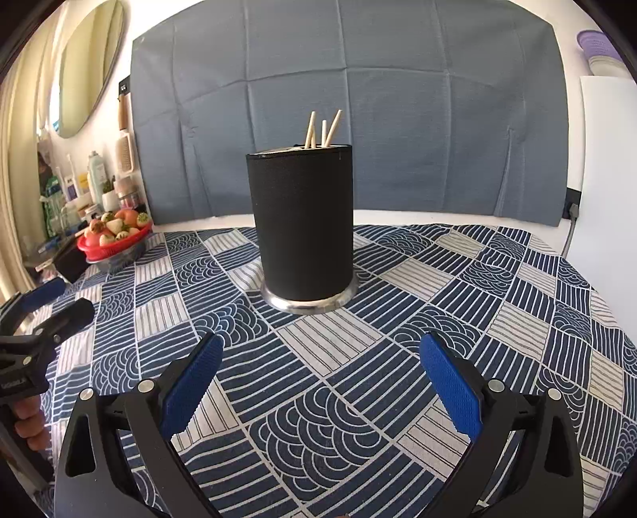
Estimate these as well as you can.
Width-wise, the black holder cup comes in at 9cm.
